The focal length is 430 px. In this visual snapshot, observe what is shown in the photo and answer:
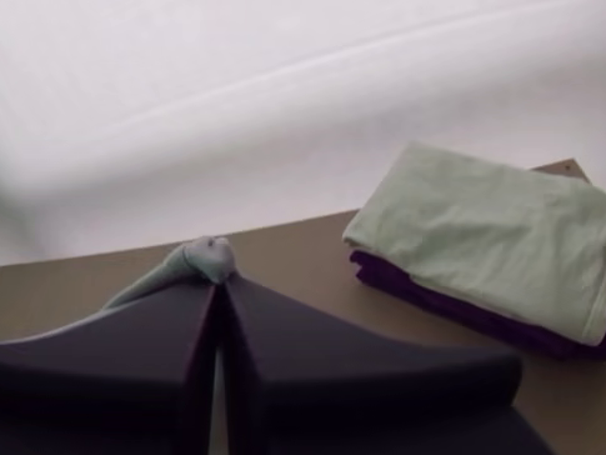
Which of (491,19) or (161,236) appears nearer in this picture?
(491,19)

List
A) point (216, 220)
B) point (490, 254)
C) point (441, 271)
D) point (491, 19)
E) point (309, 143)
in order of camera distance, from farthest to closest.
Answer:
point (216, 220)
point (309, 143)
point (491, 19)
point (441, 271)
point (490, 254)

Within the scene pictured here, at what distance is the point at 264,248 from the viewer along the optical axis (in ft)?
2.15

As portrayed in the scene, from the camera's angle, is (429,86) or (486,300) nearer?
(486,300)

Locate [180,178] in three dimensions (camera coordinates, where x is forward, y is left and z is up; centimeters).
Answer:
(70.9, 20.8, 8.3)

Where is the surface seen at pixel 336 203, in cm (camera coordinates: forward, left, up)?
(73.6, -5.8, 4.1)

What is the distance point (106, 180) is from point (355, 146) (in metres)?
0.44

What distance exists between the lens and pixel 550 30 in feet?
1.72

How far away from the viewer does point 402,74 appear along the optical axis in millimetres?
583

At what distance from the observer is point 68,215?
0.78m

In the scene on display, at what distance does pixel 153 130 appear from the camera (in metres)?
0.65

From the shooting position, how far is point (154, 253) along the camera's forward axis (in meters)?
0.72

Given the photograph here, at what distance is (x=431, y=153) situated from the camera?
504 millimetres

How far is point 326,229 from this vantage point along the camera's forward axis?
2.115ft

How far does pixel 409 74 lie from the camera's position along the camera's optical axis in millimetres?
583

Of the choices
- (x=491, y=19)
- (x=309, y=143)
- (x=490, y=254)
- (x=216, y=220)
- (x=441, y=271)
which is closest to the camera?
(x=490, y=254)

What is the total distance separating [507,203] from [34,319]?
30.13 inches

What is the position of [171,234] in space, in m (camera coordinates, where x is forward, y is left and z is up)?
(0.796, 0.249, -0.016)

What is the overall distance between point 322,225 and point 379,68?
24.7 centimetres

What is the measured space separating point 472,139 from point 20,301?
2.907ft

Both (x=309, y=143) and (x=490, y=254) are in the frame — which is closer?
(x=490, y=254)

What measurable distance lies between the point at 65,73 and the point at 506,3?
2.252 ft

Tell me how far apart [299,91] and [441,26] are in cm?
23.1
